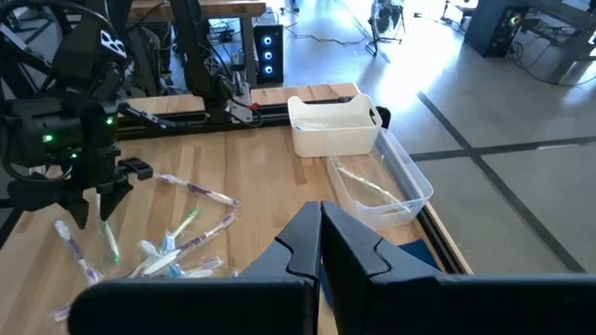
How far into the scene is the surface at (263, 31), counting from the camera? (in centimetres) Around 227.7cm.
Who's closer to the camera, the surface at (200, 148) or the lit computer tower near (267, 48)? The surface at (200, 148), by the look of it.
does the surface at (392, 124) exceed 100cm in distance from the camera yep
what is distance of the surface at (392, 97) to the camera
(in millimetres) Around 2473mm.
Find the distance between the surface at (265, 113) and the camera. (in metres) Looks like 0.779m.
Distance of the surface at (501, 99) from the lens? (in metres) It's 2.475m away.
